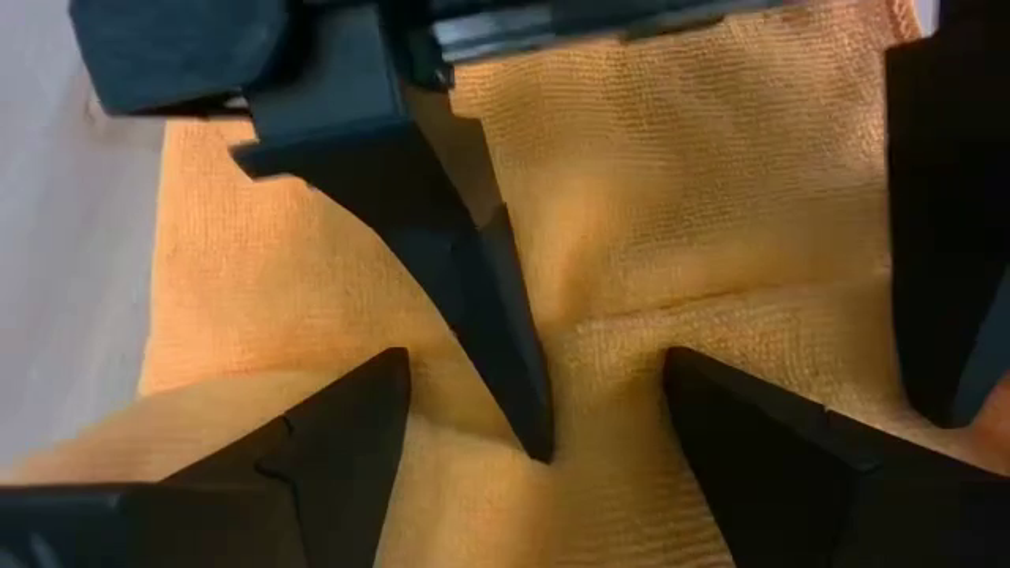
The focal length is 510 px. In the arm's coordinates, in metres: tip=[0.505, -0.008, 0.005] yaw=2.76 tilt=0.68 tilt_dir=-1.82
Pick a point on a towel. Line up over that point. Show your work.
Towel: at (685, 144)
Going straight down, the gripper lands at: (553, 373)
Gap right in the picture ≈ 0.031 m
Gap up in the picture ≈ 0.050 m
Picture right, in the arm's axes = (cos(yaw), sin(yaw)) = (cos(2.76), sin(2.76)) = (-0.928, 0.372)
Picture up, in the arm's axes = (-sin(yaw), cos(yaw)) = (-0.372, -0.928)
Move = gap right × picture right + gap up × picture up = 0.031 × (-0.928, 0.372) + 0.050 × (-0.372, -0.928) = (-0.047, -0.035) m
Goal = tip + move = (0.505, -0.008) + (-0.047, -0.035) = (0.458, -0.043) m
Distance to move = √((-0.047)² + (-0.035)²) = 0.059 m
Lined up before moving (within 0.02 m)? 0.059 ≥ 0.02, so no
